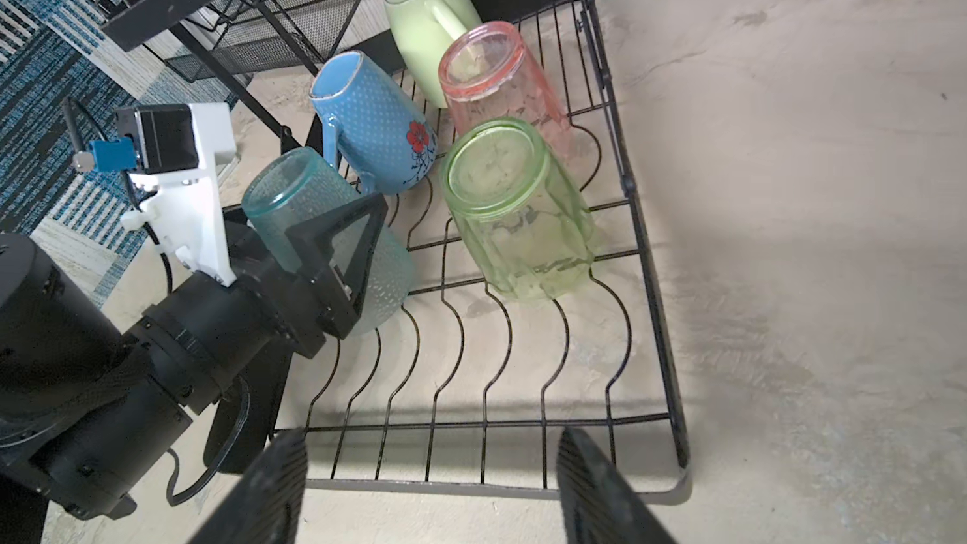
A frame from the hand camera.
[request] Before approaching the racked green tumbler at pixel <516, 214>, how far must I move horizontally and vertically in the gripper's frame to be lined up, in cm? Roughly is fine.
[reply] Right: 5 cm, then down: 2 cm
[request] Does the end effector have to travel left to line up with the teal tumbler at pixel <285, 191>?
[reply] Yes
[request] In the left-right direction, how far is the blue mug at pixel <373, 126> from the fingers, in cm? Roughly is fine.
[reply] Left: 5 cm
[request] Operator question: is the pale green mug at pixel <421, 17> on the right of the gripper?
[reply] No
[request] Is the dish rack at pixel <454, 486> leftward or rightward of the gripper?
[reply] Right
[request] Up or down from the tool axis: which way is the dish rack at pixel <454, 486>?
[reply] Down
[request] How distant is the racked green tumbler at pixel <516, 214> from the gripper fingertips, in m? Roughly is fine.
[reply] 0.16 m
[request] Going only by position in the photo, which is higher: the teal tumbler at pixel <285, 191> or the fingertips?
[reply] The teal tumbler at pixel <285, 191>
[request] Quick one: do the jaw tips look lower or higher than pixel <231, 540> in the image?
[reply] Higher
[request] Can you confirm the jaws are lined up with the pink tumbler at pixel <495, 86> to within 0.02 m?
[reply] No
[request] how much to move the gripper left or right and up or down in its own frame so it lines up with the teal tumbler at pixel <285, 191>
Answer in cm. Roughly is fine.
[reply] Left: 9 cm, then down: 2 cm
